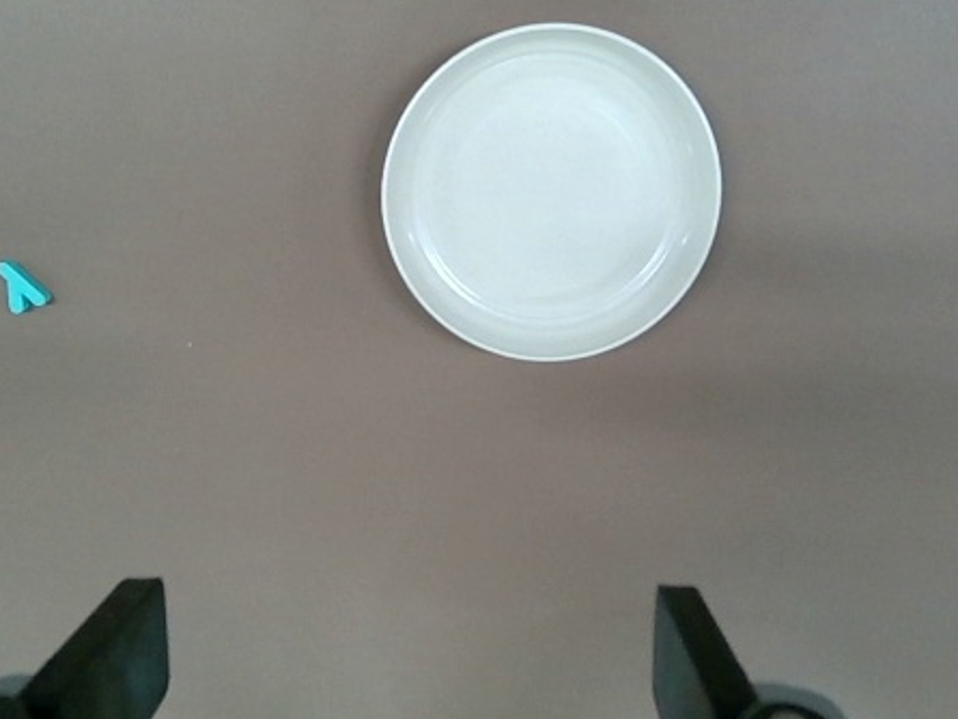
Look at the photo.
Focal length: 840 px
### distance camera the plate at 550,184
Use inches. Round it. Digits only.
20

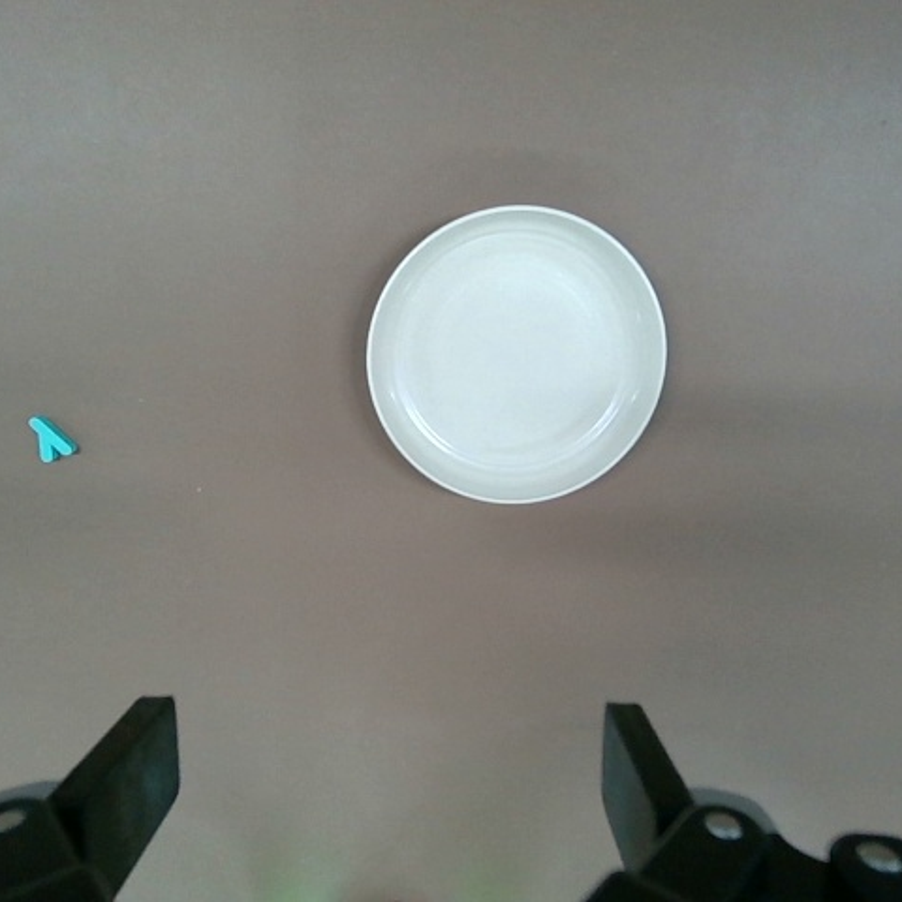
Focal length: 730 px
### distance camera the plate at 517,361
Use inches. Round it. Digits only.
20

